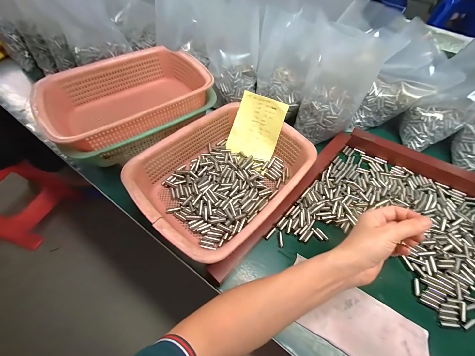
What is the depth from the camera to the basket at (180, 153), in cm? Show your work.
Opposite edges: (291, 126), (172, 244)
True size parallel to the image plane ≈ 29.9 cm
Size in the image = √((291 − 172)² + (244 − 126)²) = 168 px
Focal length ≈ 210 px
Depth = focal length × true size ÷ size in the image = 210 × 29.9 ÷ 168 = 37.4 cm
